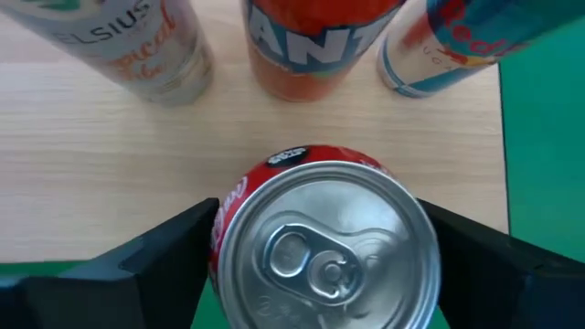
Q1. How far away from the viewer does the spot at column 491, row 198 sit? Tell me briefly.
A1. Roughly 8.1 inches.

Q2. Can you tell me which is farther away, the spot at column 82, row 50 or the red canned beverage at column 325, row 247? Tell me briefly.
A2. Probably the spot at column 82, row 50.

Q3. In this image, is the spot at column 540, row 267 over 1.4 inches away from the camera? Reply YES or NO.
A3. YES

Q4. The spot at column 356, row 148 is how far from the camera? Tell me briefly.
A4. 7.9 inches or so.

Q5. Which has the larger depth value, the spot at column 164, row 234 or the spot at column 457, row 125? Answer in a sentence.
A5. The farther one is the spot at column 457, row 125.

